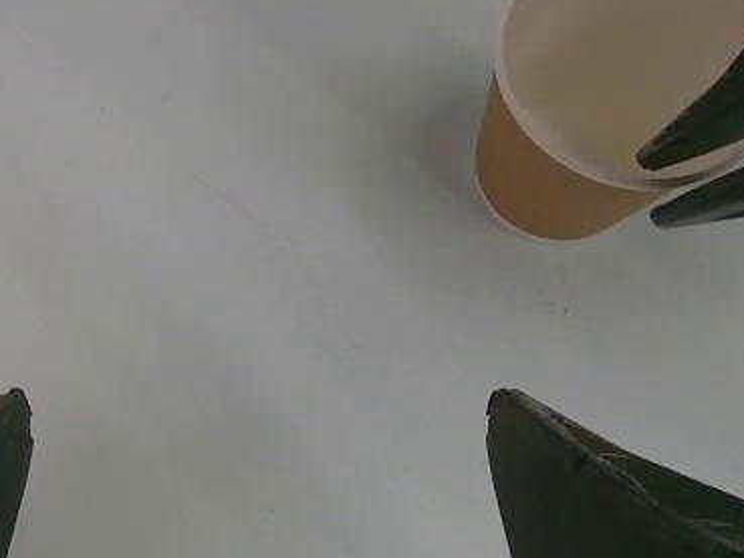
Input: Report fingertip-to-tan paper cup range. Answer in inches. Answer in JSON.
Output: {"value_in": 8.8}
